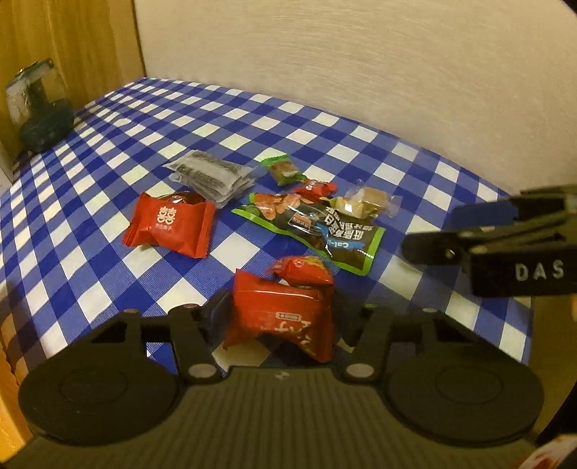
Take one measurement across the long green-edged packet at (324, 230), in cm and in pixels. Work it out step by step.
True size: about 10.0 cm
Edge pixels: (250, 201), (376, 251)
Apparent size = sqrt((376 - 250)^2 + (251 - 201)^2) = 136 px
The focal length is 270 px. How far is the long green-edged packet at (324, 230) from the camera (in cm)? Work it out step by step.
Depth = focal length * true size / apparent size = 270 * 10.0 / 136 = 19.9 cm
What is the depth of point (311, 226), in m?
0.190
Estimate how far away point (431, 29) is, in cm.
19.2
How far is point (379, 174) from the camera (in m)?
0.257
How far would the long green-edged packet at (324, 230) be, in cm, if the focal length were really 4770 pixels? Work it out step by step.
Depth = focal length * true size / apparent size = 4770 * 10.0 / 136 = 350.7 cm
